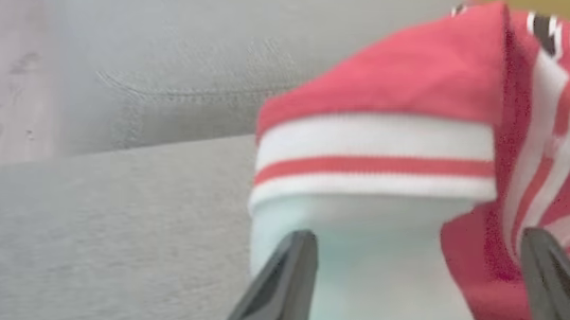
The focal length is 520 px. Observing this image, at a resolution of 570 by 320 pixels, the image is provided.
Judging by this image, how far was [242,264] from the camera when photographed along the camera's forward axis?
197 mm

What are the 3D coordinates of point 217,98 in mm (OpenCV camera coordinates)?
(-54, -51, 469)

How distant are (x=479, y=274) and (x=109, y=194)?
175mm

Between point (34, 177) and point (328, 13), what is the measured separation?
0.39 meters

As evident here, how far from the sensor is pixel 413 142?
0.10 m

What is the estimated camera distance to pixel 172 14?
1.848ft

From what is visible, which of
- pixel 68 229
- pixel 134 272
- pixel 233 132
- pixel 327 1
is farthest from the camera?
pixel 327 1

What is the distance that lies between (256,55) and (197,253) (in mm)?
322

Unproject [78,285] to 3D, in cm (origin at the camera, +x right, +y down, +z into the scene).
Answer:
(-6.8, 4.3, 19.1)

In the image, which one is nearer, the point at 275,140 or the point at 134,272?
the point at 275,140

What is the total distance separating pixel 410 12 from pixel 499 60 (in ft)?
1.78

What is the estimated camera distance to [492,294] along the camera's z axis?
0.397ft

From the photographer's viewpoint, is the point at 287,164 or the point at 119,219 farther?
the point at 119,219

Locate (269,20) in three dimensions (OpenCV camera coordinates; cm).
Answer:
(-1.3, -13.9, 54.9)

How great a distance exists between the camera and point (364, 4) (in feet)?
2.00

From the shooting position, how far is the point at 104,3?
0.62 meters

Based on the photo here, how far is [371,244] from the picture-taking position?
11.0 cm

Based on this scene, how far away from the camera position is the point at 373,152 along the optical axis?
104 millimetres

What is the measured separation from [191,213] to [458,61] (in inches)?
6.04

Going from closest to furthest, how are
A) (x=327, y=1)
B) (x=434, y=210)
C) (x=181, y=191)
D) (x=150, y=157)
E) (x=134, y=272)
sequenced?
(x=434, y=210) < (x=134, y=272) < (x=181, y=191) < (x=150, y=157) < (x=327, y=1)

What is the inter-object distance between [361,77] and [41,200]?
18.3 cm

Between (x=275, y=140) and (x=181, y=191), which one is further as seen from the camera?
(x=181, y=191)

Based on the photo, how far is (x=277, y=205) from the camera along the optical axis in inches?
4.52
